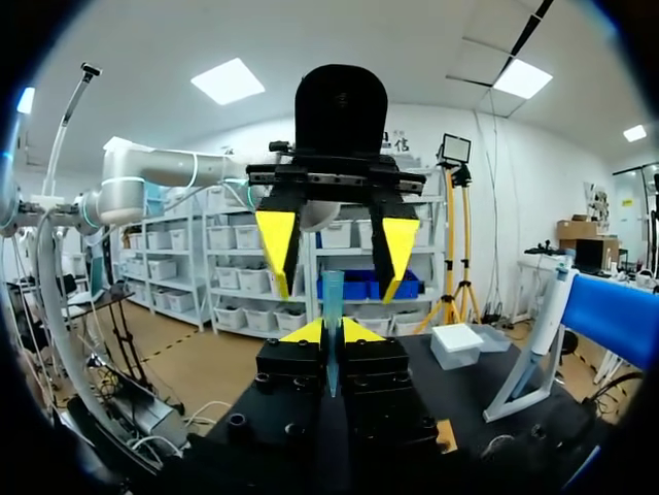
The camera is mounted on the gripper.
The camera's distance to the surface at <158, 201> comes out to 2.56 meters.
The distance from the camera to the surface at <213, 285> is 2.19 meters.
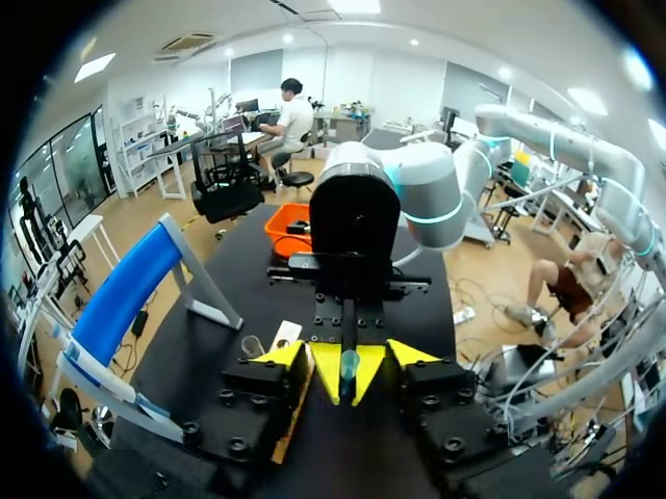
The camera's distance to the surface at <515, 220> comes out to 2.70 meters.
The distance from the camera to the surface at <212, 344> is 0.39 meters.
